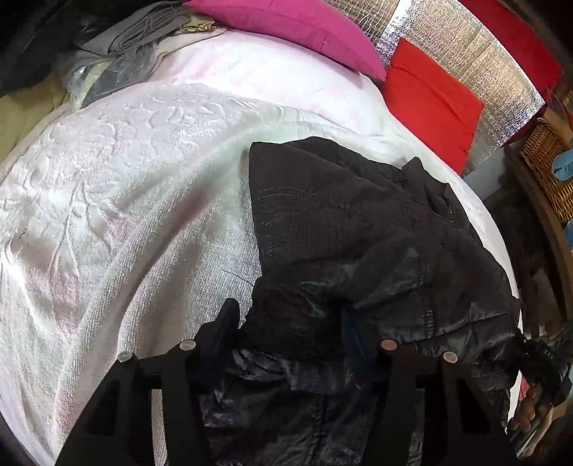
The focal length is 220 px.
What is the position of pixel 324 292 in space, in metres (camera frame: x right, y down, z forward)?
(0.020, 0.023, 0.107)

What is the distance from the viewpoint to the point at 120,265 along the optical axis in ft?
0.368

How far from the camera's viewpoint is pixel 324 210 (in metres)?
0.145

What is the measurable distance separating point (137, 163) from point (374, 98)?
17.24 inches

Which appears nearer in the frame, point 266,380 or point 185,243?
point 266,380

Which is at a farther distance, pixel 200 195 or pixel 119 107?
pixel 119 107

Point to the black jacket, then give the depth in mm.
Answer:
[344, 222], 141 mm

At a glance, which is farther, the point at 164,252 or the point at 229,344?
the point at 164,252

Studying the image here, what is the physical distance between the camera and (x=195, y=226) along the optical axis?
14.3 cm

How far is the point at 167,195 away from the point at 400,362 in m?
0.168

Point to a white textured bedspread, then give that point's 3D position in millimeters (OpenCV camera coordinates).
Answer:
(118,186), at (-141, -50, 142)

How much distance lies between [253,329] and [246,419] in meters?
0.053

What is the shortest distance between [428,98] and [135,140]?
76.2 cm

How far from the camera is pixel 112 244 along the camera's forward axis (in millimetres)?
121

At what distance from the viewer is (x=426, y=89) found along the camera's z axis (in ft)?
1.489

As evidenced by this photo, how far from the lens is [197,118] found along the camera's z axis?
0.215m

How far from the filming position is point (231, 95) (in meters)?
0.280

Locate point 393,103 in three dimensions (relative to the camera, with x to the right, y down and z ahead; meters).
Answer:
(0.307, -0.402, 0.469)

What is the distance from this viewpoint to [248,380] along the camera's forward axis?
10.2cm
